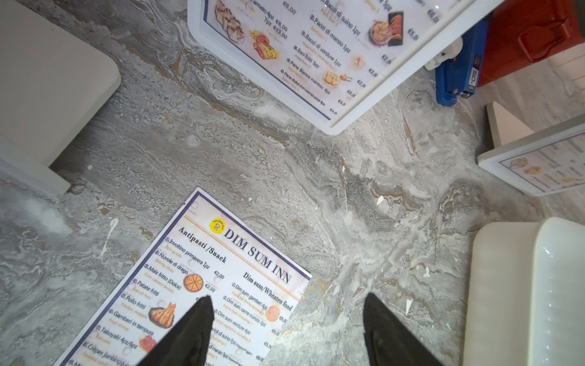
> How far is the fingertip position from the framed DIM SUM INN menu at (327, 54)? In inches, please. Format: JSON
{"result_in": 6.5}
